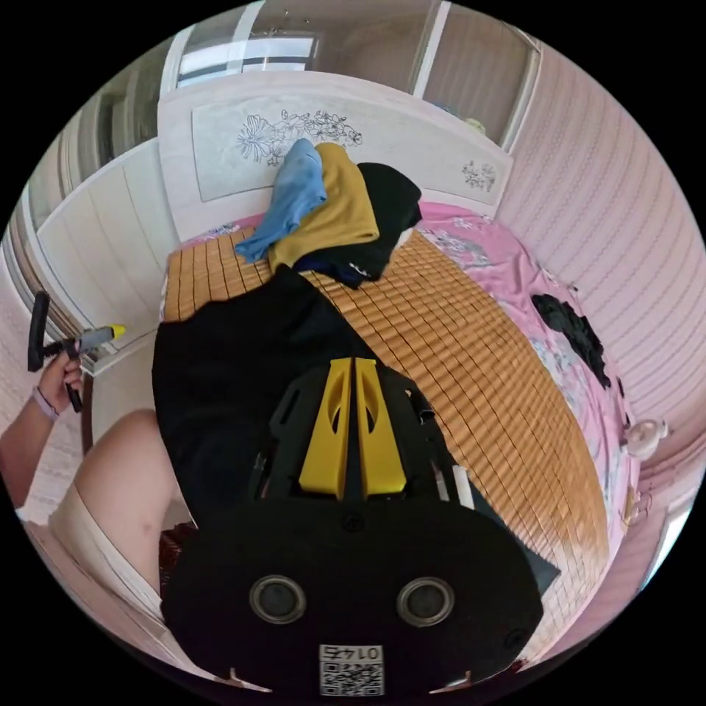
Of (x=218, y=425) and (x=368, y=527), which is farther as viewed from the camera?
(x=218, y=425)

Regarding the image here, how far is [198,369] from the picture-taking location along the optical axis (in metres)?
0.28

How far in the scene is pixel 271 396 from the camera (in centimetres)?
28.8

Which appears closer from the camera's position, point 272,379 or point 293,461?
point 293,461

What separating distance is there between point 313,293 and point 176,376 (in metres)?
0.29

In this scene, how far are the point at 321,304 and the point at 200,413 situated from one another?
27.8cm

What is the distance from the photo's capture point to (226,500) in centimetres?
20.1

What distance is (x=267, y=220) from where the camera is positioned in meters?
0.37

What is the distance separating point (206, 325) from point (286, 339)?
0.538 feet

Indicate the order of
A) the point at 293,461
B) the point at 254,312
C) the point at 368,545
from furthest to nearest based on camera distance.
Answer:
the point at 254,312 → the point at 293,461 → the point at 368,545

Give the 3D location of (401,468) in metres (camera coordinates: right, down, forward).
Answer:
(0.016, 0.036, 0.062)

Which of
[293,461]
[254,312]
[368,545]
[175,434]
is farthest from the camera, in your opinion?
[254,312]

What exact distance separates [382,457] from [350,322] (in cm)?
33.8

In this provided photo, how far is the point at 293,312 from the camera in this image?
364 mm

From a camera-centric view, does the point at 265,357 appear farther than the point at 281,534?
Yes

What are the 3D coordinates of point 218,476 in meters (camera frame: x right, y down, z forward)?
(-0.182, 0.154, 0.213)

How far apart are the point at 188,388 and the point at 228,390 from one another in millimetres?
71

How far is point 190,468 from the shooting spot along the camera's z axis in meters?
0.20

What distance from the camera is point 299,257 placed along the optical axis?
39.5 cm

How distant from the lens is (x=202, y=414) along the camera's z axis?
24.7 cm

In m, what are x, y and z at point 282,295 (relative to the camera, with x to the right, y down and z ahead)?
(-0.143, -0.129, 0.383)

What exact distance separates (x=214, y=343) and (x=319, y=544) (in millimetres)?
366

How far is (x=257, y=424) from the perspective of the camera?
0.26m
